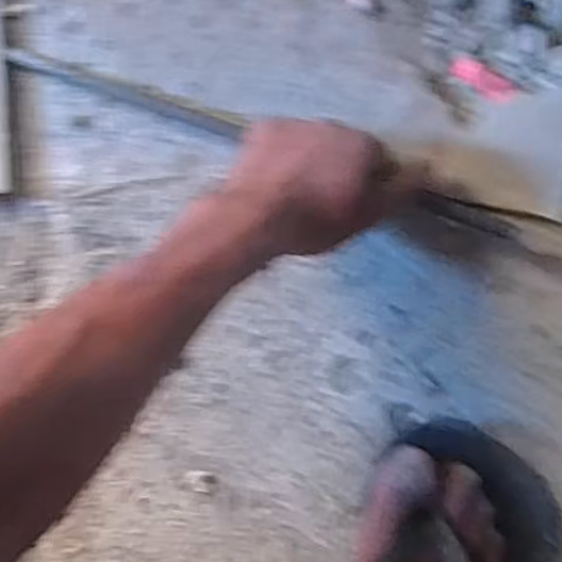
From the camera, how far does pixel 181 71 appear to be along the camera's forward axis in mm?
518

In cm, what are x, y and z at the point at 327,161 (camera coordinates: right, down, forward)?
(2.6, -7.3, 44.3)

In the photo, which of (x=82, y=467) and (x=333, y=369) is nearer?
(x=82, y=467)

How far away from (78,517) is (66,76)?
1.063ft

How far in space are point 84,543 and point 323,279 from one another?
25.7 cm

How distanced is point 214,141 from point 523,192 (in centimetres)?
20.9

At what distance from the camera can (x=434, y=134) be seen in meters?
0.51

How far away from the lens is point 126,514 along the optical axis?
1.741 feet

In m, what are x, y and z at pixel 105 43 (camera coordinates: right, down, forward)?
(-0.131, -0.177, 0.519)

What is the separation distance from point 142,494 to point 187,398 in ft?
0.25

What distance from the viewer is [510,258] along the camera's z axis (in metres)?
0.52

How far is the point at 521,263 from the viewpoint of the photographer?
52.0 cm

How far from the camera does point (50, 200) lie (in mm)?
522

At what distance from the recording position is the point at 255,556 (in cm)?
53.1

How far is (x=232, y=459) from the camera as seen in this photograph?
0.53m

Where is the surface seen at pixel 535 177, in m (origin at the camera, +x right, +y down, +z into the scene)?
(0.164, -0.070, 0.506)

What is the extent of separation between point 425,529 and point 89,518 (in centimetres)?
23.0

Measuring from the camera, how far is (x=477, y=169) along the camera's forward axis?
1.669ft

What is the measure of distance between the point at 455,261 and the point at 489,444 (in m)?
0.12
